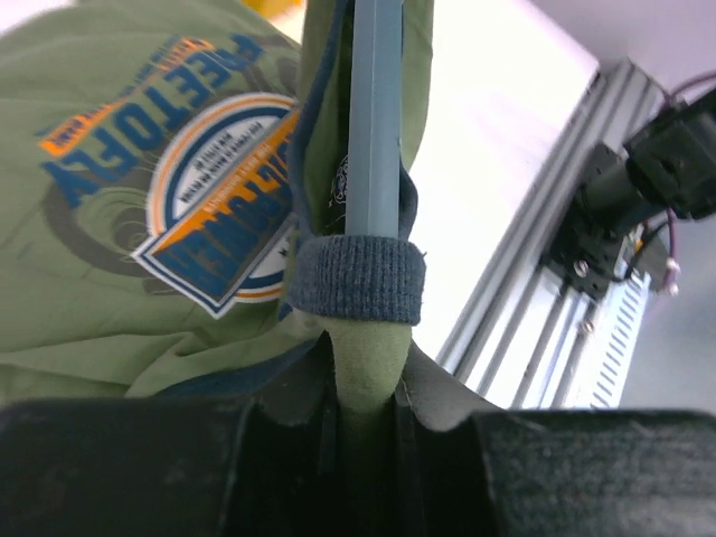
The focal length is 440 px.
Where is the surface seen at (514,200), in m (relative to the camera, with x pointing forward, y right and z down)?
(0.418, 0.144, -0.066)

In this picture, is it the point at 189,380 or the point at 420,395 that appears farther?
the point at 189,380

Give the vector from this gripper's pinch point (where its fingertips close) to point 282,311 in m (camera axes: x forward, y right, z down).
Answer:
(0.119, -0.051, 0.007)

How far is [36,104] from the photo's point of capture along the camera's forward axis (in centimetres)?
24.8

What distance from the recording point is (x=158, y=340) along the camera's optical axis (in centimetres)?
23.8

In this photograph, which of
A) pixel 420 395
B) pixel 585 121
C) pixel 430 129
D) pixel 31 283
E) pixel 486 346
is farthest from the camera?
pixel 585 121

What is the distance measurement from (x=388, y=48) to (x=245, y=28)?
272 millimetres

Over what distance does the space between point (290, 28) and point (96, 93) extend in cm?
19.3

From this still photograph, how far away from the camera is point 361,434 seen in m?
0.091

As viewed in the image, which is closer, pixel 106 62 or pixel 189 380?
pixel 189 380

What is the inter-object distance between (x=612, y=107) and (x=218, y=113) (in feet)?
1.628

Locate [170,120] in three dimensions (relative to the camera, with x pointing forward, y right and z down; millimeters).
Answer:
(277, -123, -95)

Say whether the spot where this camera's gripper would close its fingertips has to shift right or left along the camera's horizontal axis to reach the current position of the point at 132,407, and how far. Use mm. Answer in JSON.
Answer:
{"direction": "left", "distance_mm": 19}

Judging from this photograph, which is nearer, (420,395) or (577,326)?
(420,395)

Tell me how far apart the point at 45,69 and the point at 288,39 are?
0.169m

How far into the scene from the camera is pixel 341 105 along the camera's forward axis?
0.130 metres

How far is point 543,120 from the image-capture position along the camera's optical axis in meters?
0.485

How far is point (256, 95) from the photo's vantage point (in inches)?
12.12

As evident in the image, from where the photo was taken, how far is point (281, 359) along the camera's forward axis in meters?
0.263

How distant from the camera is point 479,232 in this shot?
1.269ft

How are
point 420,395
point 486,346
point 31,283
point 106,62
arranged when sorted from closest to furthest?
point 420,395, point 31,283, point 106,62, point 486,346

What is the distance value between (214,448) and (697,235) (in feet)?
2.040

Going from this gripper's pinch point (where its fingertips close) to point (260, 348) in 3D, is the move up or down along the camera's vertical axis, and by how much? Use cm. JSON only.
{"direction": "down", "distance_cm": 2.9}

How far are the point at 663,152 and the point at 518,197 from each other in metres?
0.121

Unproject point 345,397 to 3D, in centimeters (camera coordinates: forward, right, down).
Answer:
(9.2, -0.4, 2.7)

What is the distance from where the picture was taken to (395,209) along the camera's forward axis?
0.097 meters

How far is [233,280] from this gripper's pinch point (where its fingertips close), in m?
0.155
